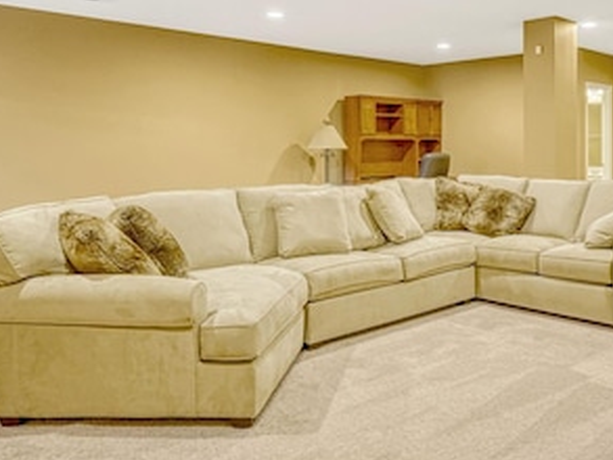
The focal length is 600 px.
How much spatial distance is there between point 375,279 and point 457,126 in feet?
18.5

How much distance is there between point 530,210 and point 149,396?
3026 mm

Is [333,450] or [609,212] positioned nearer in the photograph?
[333,450]

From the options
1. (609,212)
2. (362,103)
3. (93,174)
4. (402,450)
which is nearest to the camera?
(402,450)

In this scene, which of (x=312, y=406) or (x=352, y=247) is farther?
(x=352, y=247)

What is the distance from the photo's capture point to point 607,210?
4034mm

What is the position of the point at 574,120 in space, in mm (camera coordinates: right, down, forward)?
(2612, -1061, 5444)

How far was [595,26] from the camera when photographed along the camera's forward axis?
5684 millimetres

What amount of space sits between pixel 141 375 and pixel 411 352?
4.64 feet

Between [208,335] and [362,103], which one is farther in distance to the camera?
[362,103]

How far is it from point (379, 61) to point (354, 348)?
19.5ft

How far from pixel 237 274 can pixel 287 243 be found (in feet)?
1.93

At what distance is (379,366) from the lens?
3215 mm

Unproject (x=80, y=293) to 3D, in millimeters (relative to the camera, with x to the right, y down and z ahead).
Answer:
(-893, 242, 2751)

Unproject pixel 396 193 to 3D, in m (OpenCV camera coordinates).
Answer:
(0.70, -0.28, 4.52)

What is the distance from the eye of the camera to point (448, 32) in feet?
20.7

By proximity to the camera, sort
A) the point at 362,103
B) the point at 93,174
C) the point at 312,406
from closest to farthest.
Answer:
the point at 312,406 < the point at 93,174 < the point at 362,103

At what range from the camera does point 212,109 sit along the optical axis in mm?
7093

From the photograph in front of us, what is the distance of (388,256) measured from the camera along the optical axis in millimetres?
3859

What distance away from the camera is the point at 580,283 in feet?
11.9

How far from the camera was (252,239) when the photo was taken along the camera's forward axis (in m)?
3.98

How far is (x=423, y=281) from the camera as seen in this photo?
13.1 feet

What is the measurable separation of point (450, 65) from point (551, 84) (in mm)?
3661
